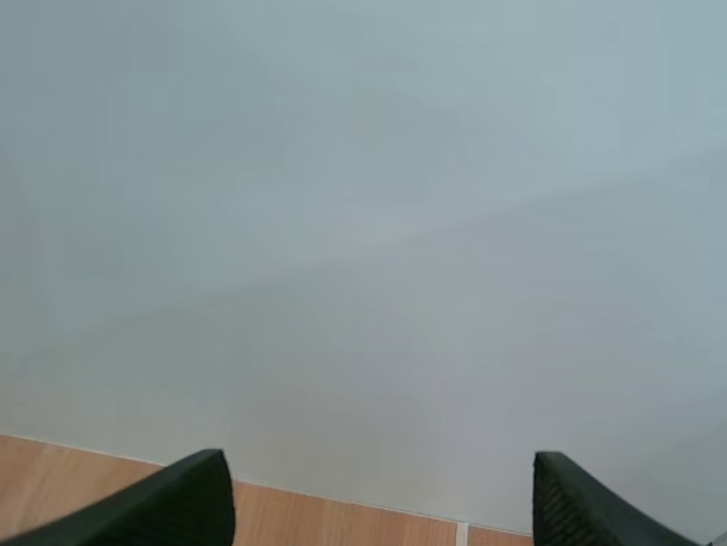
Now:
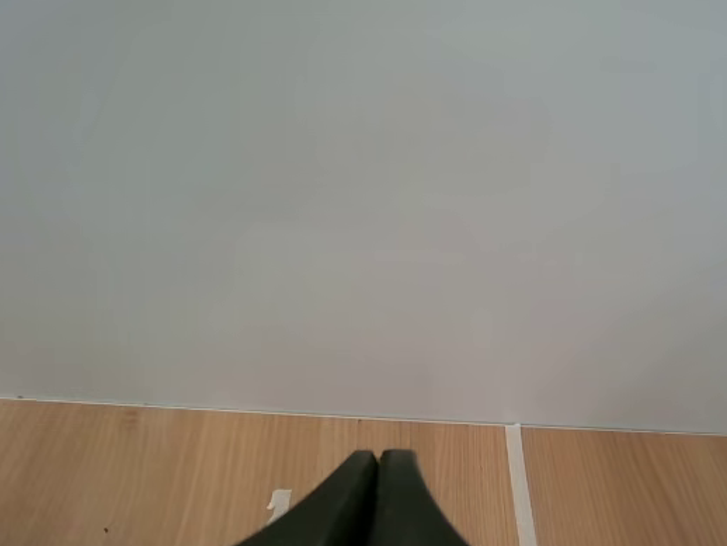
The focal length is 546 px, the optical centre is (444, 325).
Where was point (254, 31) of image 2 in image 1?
[345, 314]
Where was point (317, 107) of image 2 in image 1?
[371, 348]
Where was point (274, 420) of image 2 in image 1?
[292, 495]
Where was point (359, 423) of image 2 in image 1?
[353, 507]
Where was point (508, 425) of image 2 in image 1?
[460, 523]
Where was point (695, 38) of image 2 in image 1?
[592, 354]
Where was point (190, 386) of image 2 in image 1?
[239, 464]
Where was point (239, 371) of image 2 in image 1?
[277, 461]
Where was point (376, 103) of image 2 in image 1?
[406, 352]
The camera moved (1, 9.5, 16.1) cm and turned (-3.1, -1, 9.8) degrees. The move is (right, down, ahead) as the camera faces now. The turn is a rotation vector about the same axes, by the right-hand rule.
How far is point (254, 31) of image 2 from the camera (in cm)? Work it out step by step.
Same point in image 1: (345, 314)
Lens distortion: small
Corrected for the turn = (345, 314) rotated by (3.1, 1, -9.8) degrees = (352, 301)
Shift in y = 301 - 31 = 270 px
Pixels from centre = 301 - 325 = -24 px
Depth = (focal length · move down - pixels from centre · move ahead) / shift = (546 · 9.5 - (-24) · 16.1) / 270 = (5187 - (-386.4)) / 270 = 5573.4 / 270 = 20.6 cm
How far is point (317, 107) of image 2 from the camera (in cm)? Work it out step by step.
Same point in image 1: (371, 348)
Lens distortion: small
Corrected for the turn = (371, 348) rotated by (3.1, 1, -9.8) degrees = (383, 330)
Shift in y = 330 - 107 = 223 px
Pixels from centre = 330 - 325 = 5 px
Depth = (focal length · move down - pixels from centre · move ahead) / shift = (546 · 9.5 - 5 · 16.1) / 223 = (5187 - 80.5) / 223 = 5106.5 / 223 = 22.9 cm
